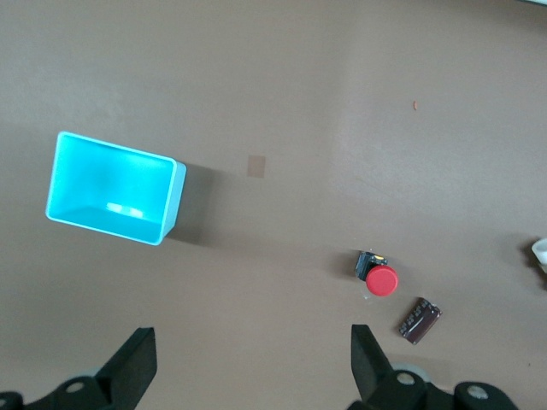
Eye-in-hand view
Taking the surface at x=153, y=375 as the reference, the surface at x=349, y=386 is farther away by 0.353 m.
By my estimate, the surface at x=221, y=192 is 0.461 m from the camera.
The depth of the surface at x=115, y=43 is 0.435 m.
Looking through the camera, the surface at x=326, y=276 is about 0.475 m away.
The distance of the surface at x=115, y=43 from the surface at x=153, y=375 is about 0.443 m.
Going straight from the surface at x=349, y=386 to the surface at x=461, y=149 covers 0.381 m.
The surface at x=461, y=149 has a depth from the camera of 0.448 m.
The photo places the surface at x=94, y=239 at a depth of 0.472 m.
